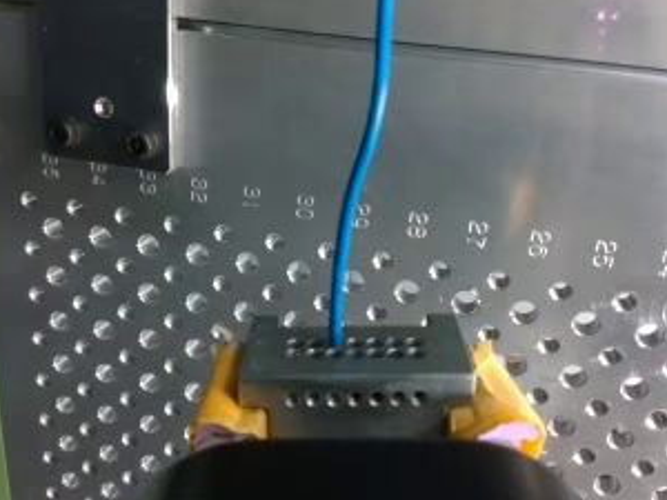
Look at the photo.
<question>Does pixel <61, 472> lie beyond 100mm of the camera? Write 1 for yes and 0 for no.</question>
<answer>1</answer>
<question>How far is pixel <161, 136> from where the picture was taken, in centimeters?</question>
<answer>roughly 23.5cm</answer>
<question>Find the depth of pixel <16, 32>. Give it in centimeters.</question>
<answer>roughly 24.2cm</answer>
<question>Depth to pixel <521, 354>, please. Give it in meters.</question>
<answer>roughly 0.230m</answer>
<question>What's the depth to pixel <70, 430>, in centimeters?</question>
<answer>roughly 29.5cm</answer>
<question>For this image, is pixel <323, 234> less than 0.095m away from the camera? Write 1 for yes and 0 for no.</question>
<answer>0</answer>
